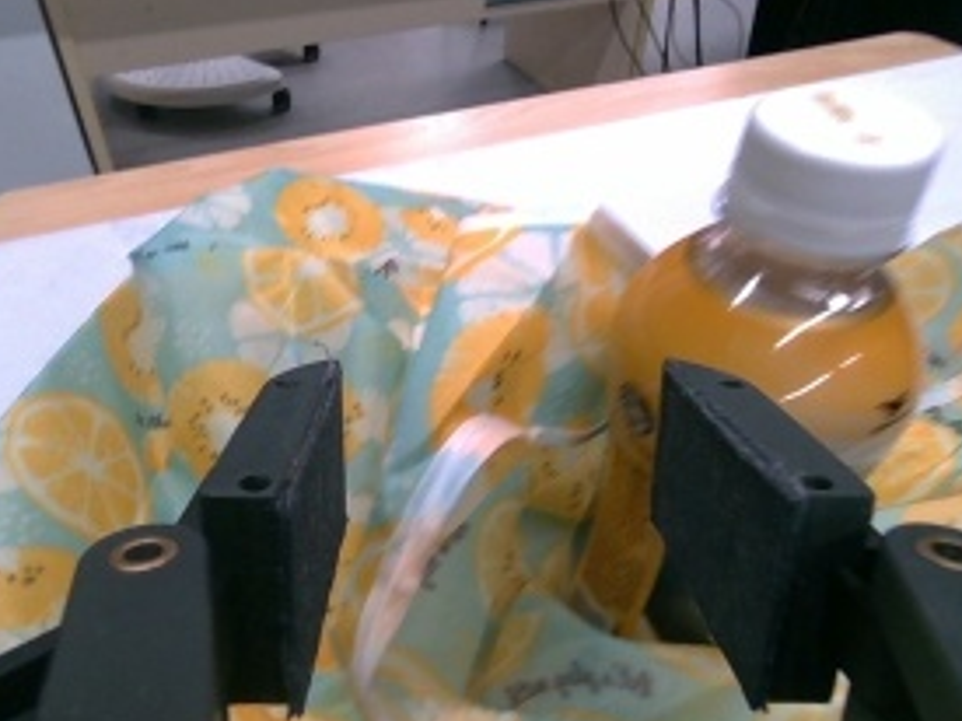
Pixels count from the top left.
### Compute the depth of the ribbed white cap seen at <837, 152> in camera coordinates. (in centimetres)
It's roughly 11.6 cm from the lens.

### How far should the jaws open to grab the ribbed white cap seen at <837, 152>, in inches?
1.1 in wide.

